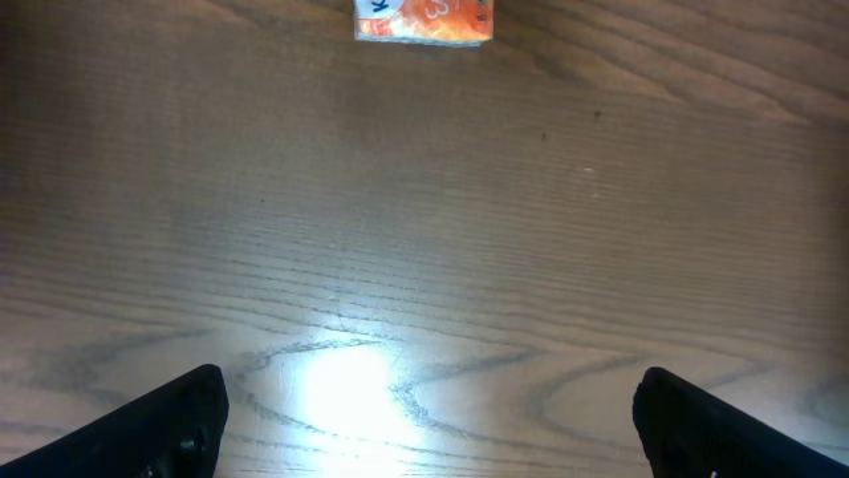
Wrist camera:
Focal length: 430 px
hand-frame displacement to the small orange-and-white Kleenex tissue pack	right 7 mm; up 76 mm; forward 181 mm
